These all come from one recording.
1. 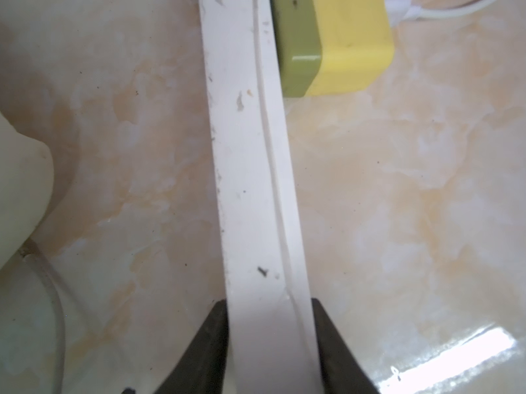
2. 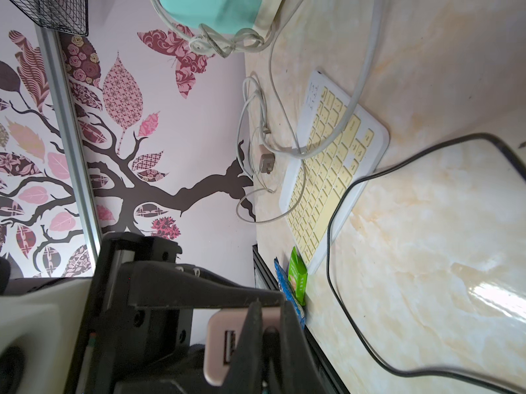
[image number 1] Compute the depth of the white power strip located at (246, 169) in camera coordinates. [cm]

7.1

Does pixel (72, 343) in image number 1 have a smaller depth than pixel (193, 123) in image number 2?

Yep.

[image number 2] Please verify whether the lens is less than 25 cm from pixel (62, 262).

Nope.

